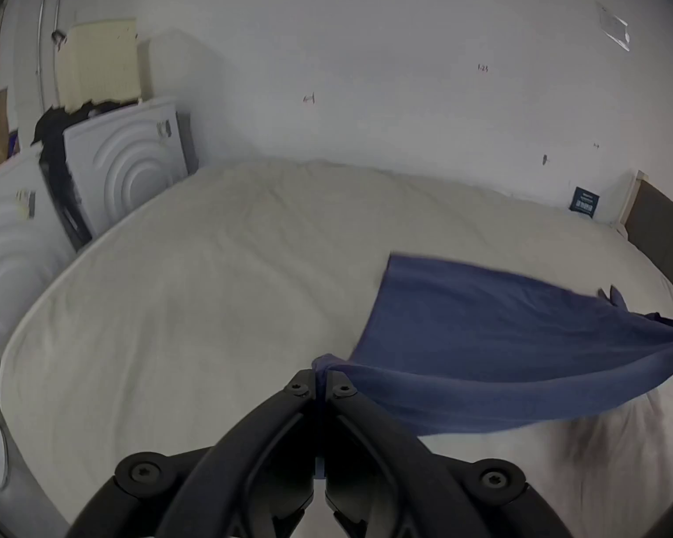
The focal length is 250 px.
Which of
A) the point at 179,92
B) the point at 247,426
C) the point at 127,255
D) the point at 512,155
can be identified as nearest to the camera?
the point at 247,426

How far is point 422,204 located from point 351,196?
19.4 cm

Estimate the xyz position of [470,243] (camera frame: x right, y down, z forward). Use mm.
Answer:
(293, -55, 499)

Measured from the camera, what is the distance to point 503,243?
1.679 feet

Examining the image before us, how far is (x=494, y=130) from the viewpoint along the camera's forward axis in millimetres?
734

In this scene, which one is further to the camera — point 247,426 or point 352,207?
point 352,207

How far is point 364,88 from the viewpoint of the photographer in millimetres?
764

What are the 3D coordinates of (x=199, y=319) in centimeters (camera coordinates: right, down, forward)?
(-19.5, 7.4, 31.9)

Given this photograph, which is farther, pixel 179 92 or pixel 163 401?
pixel 179 92

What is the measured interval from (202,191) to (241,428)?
764mm

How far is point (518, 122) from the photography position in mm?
682

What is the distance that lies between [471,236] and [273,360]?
488 millimetres

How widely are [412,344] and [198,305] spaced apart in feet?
1.014

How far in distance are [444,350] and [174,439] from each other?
0.341 metres

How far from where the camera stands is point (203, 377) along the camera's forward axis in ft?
0.839

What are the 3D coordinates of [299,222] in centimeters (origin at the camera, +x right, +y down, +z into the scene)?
(-7.9, -9.9, 52.8)

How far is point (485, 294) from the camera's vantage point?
0.371 meters

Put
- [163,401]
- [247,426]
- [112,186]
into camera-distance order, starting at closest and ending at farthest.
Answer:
[247,426]
[163,401]
[112,186]

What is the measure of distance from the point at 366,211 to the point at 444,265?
9.48 inches

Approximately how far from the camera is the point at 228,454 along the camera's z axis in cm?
4.9

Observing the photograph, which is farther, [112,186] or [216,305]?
[112,186]

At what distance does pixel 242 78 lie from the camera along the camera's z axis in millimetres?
799

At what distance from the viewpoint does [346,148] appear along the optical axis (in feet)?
3.042
